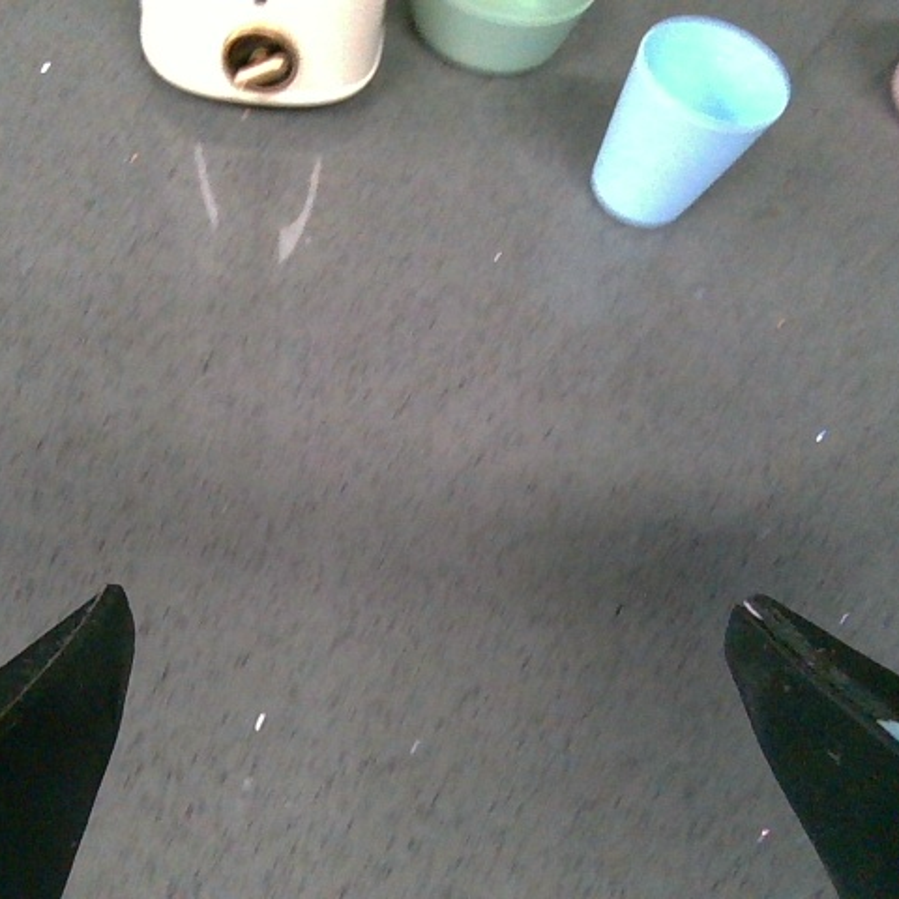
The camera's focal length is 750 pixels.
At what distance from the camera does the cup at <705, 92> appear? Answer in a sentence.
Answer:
That's 0.394 metres.
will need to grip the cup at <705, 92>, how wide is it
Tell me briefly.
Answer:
Just about 0.066 metres.
